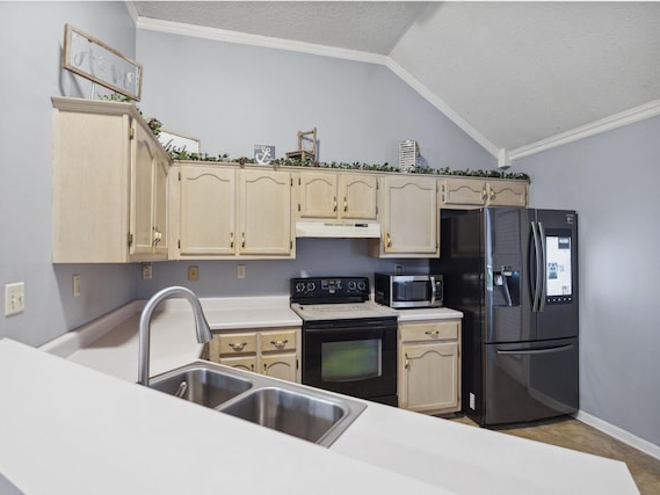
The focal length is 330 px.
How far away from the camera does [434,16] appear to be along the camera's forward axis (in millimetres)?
2604

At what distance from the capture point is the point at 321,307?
2.80 m

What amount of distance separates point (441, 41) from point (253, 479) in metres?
3.27

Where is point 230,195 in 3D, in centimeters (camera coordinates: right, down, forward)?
(-79, -41, 254)

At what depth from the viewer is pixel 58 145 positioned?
4.49ft

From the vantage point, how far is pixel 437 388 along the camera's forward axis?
270cm

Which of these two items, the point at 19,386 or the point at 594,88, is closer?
the point at 19,386

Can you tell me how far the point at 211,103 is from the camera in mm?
2864

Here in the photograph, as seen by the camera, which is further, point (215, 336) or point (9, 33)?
point (215, 336)

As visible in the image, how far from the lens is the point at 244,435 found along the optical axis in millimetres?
494

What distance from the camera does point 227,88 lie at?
2905 mm

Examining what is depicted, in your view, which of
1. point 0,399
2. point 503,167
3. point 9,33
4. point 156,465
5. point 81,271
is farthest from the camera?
point 503,167

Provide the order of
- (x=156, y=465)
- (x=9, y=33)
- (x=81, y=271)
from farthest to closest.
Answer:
(x=81, y=271) > (x=9, y=33) > (x=156, y=465)

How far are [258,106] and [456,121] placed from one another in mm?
2020

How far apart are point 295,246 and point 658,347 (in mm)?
2688

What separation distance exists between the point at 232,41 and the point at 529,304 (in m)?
3.38

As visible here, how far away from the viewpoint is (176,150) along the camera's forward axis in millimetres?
2558

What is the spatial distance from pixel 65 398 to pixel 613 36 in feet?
10.4

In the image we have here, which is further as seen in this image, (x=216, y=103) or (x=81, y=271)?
(x=216, y=103)

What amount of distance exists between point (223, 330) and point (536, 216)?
258cm

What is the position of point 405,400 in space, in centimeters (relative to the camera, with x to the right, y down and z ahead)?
(59, 122, 262)

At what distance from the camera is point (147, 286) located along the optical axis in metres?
2.72

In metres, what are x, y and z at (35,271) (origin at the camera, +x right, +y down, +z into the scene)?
(-1.16, 0.10, 1.26)
